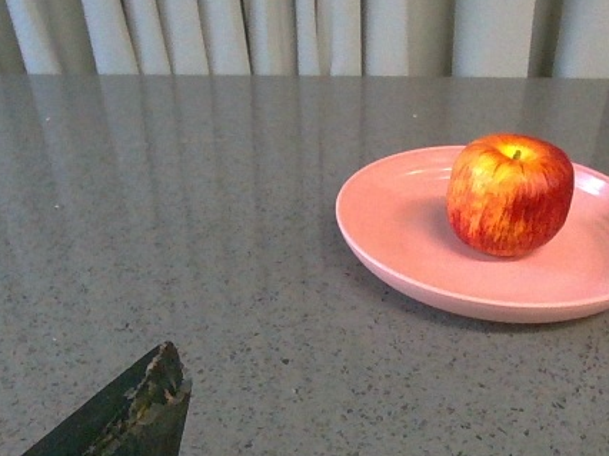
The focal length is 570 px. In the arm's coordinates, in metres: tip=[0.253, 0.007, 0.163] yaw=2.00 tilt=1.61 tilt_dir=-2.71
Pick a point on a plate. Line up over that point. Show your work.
Plate: at (395, 222)
Going straight down, the gripper lands: below the picture
Gap right in the picture ≈ 0.017 m
Gap up in the picture ≈ 0.247 m
Picture right, in the arm's axes = (cos(yaw), sin(yaw)) = (cos(2.00), sin(2.00)) = (-0.416, 0.909)
Picture up, in the arm's axes = (-sin(yaw), cos(yaw)) = (-0.909, -0.416)
Move = gap right · picture right + gap up · picture up = 0.017 · (-0.416, 0.909) + 0.247 · (-0.909, -0.416) = (-0.232, -0.087) m
New position = tip + move = (0.253, 0.007) + (-0.232, -0.087) = (0.021, -0.080) m
Distance to move = √((-0.232)² + (-0.087)²) = 0.248 m
Lined up before the move (within 0.02 m)? 0.248 ≥ 0.02, so no
